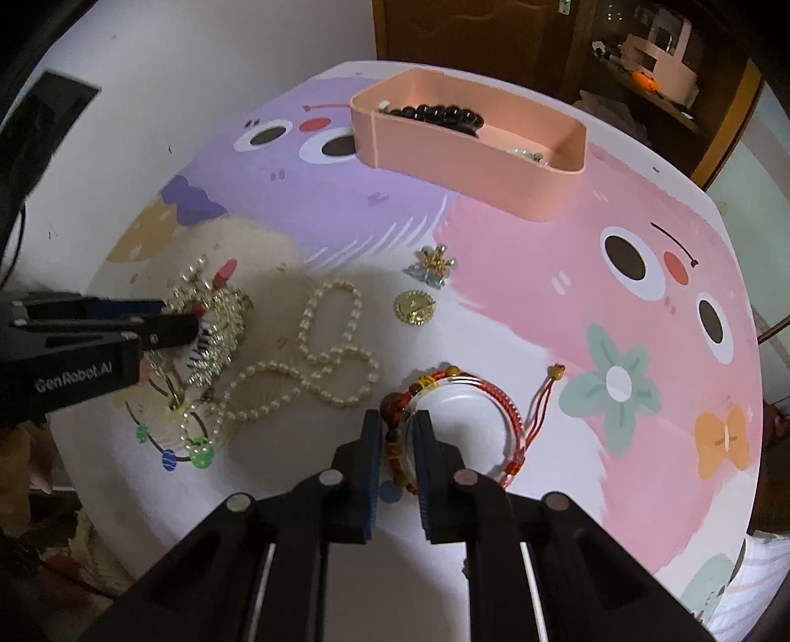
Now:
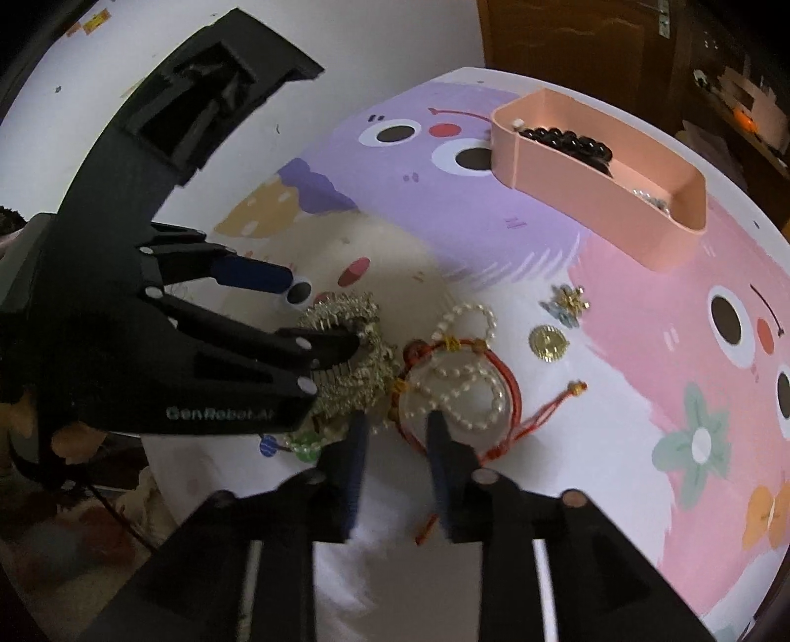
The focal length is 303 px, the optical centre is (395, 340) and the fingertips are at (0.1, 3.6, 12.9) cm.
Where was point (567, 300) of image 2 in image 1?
[429, 261]
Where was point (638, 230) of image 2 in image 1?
[511, 185]
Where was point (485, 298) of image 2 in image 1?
[347, 276]
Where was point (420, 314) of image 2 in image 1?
[286, 304]
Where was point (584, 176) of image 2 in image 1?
[447, 142]
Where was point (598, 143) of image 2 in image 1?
[464, 110]
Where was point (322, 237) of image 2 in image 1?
[195, 248]
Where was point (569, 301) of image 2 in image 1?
[431, 262]
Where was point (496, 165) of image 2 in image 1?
[360, 148]
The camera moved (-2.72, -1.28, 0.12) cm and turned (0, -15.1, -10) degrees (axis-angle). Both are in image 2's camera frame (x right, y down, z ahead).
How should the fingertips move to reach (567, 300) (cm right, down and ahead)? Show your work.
Match in image 1: (429, 261)
Lens distortion: too large to triangulate
Depth by eye: about 14.1 cm
Right of the camera: about 9.1 cm
Down from the camera: about -2.1 cm
From the fingertips = (right, down, depth) - fingertips = (9.1, -2.1, 14.1) - (0.1, 3.6, 12.9) = (9.0, -5.7, 1.2) cm
Between the fingers? no
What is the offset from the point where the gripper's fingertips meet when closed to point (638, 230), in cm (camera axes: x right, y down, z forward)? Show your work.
Match in image 1: (511, 185)
Lens distortion: too large to triangulate
Depth by eye: about 13.6 cm
Right of the camera: about 15.3 cm
Down from the camera: about -6.9 cm
From the fingertips = (right, down, depth) - fingertips = (15.3, -6.9, 13.6) - (0.1, 3.6, 12.9) = (15.2, -10.5, 0.7) cm
Between the fingers? no
